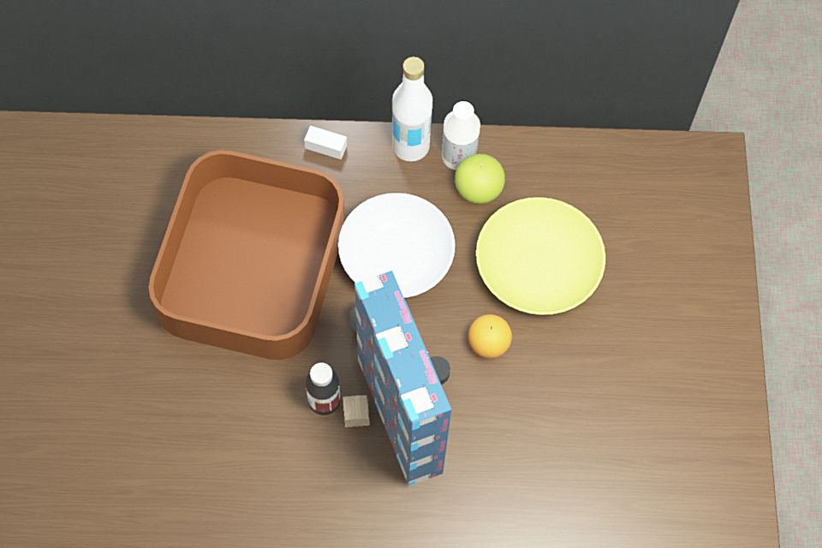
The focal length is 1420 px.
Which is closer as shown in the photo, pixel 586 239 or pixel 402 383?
pixel 402 383

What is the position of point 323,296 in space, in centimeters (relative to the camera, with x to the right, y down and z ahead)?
(-13.3, 3.4, 214.4)

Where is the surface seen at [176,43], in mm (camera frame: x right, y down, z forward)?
(-422, -416, 2558)

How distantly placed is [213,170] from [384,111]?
2.035 ft

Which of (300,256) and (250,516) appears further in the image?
(300,256)

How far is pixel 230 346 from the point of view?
6.916 ft

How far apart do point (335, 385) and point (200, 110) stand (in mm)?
945

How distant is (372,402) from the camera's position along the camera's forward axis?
209.3 centimetres

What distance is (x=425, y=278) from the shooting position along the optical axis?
7.095 ft

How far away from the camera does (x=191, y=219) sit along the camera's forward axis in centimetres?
221.0

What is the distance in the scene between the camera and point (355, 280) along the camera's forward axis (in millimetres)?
2125

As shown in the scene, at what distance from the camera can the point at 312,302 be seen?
2.07 metres

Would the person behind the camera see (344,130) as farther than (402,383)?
Yes

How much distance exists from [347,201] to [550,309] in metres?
0.36

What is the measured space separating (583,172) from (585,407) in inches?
15.53

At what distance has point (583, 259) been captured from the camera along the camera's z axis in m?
2.18

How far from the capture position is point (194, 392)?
2095 mm
